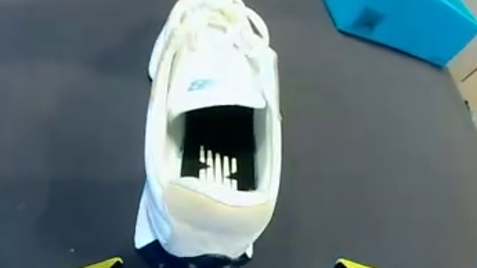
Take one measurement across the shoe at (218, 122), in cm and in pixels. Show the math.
True size: about 8.3 cm
Edge pixels: (146, 117), (280, 128)
Apparent size = sqrt((280 - 146)^2 + (128 - 117)^2) = 134 px
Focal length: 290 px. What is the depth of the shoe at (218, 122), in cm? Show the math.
Depth = focal length * true size / apparent size = 290 * 8.3 / 134 = 18.0 cm
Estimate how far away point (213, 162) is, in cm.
22.4
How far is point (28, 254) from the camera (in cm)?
18.5
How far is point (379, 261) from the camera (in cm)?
26.2
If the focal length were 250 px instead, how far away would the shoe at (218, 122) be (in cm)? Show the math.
Depth = focal length * true size / apparent size = 250 * 8.3 / 134 = 15.5 cm
